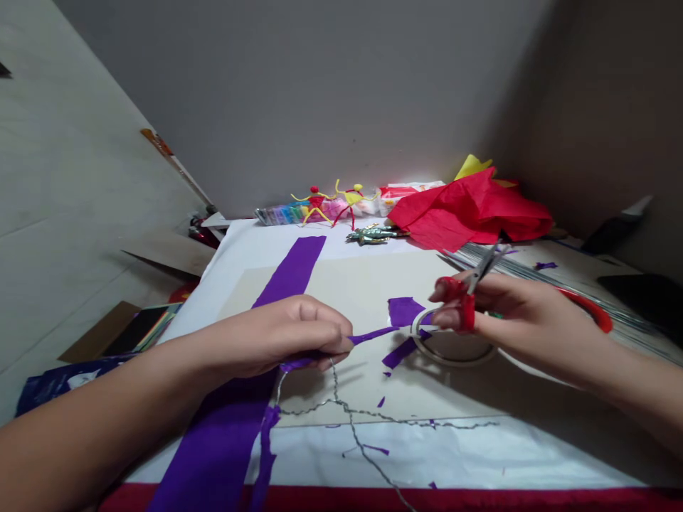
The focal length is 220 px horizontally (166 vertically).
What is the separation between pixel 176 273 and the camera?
153.0 cm

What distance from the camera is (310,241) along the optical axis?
48.9cm

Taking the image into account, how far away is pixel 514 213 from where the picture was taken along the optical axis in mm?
362

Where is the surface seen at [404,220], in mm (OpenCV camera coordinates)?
(127, -94, 436)

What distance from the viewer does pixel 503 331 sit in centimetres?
14.2

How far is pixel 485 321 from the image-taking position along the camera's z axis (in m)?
0.150

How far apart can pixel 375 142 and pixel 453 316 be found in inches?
23.39

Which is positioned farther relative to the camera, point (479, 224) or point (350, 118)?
point (350, 118)

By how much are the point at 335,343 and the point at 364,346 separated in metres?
0.138

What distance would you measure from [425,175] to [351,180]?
0.189 meters

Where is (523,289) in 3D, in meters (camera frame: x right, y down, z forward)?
(0.124, 0.030, 0.143)

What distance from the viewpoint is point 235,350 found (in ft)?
0.443

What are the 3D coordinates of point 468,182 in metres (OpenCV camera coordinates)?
(0.242, -0.187, 0.406)

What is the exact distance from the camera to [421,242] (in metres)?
0.407

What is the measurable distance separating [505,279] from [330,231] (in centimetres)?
40.7

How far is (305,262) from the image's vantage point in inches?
16.22

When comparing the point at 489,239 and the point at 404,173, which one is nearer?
the point at 489,239

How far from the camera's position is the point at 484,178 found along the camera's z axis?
0.391 metres

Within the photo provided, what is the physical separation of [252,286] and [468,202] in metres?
0.434

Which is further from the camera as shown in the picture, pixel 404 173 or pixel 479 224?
pixel 404 173

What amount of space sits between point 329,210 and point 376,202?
11.8 centimetres
